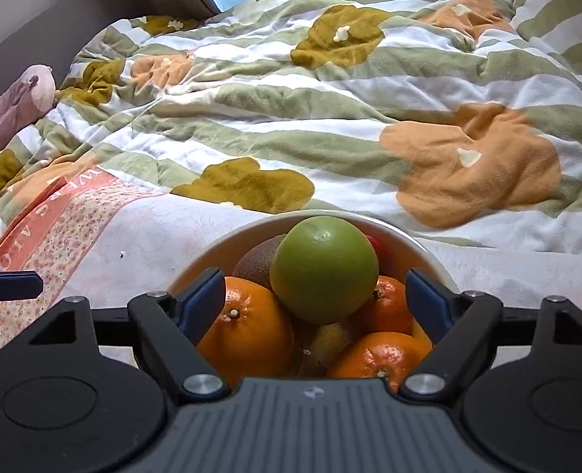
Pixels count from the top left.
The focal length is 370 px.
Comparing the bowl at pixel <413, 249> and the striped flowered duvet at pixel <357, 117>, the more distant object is the striped flowered duvet.
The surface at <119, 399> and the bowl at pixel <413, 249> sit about 183 millimeters from each other.
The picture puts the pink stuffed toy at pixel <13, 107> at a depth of 925 millimeters.
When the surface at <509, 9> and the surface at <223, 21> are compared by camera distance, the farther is the surface at <223, 21>.
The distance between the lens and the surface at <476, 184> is 461 millimeters.
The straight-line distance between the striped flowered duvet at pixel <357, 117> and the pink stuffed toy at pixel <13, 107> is 1077 millimeters.
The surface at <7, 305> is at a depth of 347 millimeters.
